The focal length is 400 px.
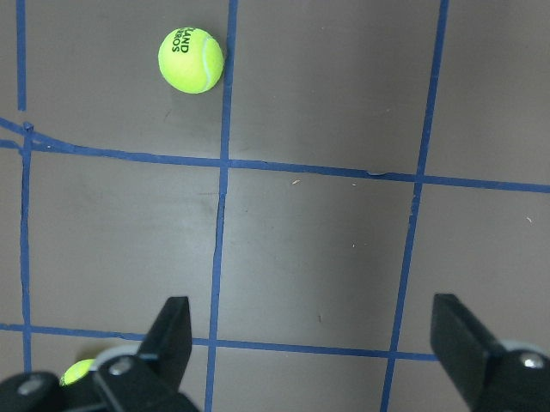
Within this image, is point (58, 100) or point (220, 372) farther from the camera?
point (220, 372)

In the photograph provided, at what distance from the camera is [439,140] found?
0.485m

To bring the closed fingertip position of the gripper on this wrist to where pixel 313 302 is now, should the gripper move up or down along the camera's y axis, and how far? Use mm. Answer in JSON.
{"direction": "down", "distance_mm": 88}

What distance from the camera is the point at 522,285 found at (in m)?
0.523

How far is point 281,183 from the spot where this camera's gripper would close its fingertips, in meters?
0.337

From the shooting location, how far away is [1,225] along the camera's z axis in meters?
0.492

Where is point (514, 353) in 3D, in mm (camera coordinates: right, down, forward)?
(60, 38, 103)

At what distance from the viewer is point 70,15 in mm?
449

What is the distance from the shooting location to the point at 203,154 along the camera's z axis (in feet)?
1.578

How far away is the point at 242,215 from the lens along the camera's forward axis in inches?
19.54

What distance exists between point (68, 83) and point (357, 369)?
0.508 m

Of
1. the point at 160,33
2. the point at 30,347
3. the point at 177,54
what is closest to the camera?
the point at 177,54

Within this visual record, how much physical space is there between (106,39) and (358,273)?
16.10 inches

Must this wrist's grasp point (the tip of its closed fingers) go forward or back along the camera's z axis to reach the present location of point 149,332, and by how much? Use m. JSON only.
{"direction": "back", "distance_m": 0.043}

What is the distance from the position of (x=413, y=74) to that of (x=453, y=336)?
40.7 centimetres

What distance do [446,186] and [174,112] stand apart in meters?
0.340

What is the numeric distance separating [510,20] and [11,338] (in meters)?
0.730

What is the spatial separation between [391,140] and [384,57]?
96mm

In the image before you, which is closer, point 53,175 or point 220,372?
point 53,175

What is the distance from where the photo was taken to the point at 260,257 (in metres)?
0.507

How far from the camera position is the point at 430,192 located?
0.497m

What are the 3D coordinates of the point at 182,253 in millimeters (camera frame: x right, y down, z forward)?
(-124, 62, 503)

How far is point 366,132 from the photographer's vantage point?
0.481 metres

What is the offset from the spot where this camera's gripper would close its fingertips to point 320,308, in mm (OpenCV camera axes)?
(39, 97, 363)

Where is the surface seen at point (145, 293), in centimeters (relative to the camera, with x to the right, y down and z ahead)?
(-17.4, 11.4, 51.2)

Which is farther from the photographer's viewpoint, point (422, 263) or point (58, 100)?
point (422, 263)

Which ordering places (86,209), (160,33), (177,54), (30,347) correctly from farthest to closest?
(30,347) → (86,209) → (160,33) → (177,54)
